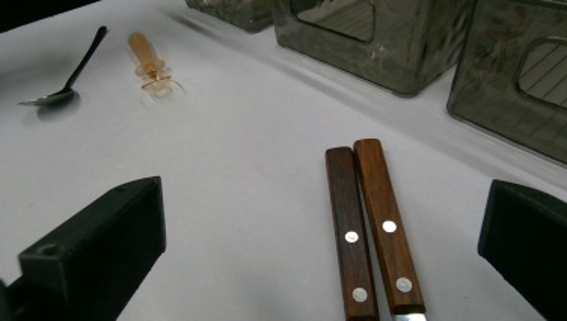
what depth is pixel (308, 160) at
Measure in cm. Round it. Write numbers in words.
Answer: twenty centimetres
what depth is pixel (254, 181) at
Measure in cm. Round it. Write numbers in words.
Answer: nineteen centimetres
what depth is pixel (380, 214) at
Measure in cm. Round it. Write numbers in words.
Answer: fifteen centimetres
